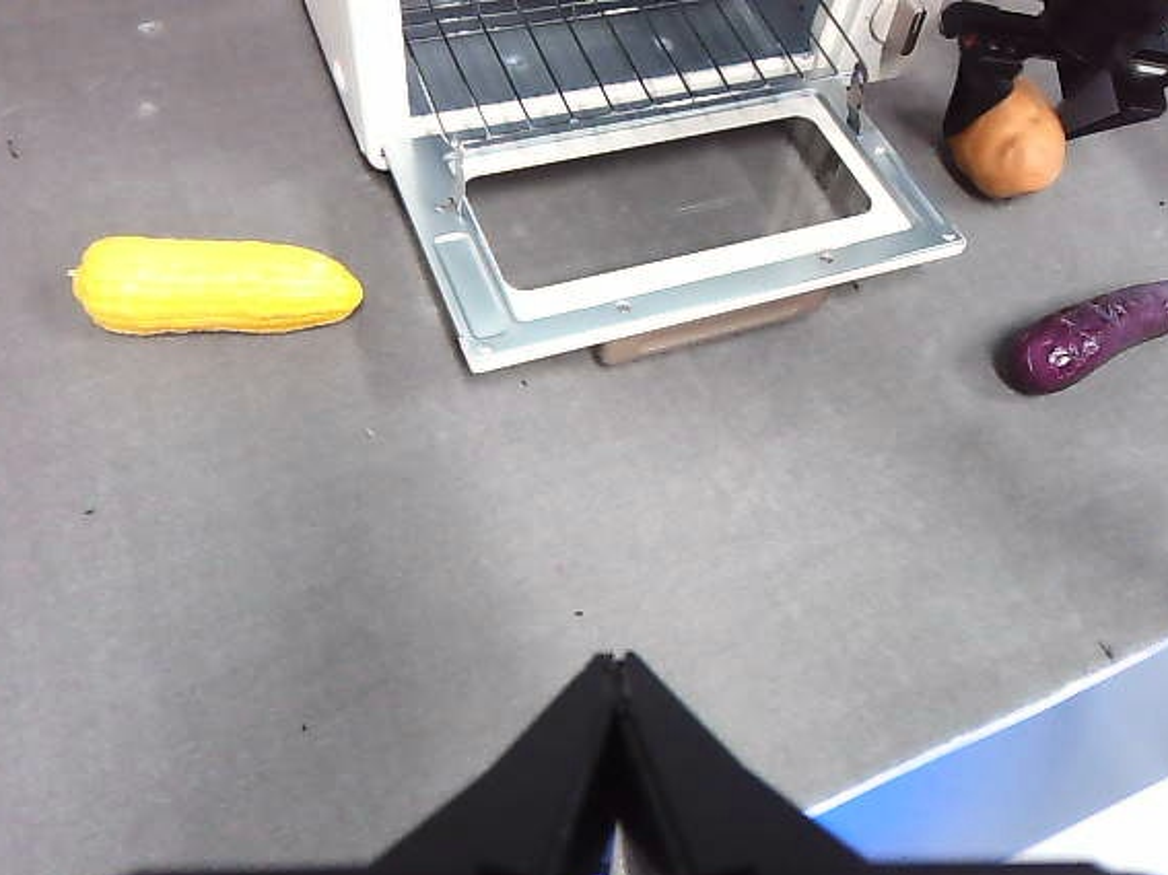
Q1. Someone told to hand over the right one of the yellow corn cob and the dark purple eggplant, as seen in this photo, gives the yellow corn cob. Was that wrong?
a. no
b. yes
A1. b.

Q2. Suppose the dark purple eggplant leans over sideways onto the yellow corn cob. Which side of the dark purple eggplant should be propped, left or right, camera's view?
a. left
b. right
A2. a.

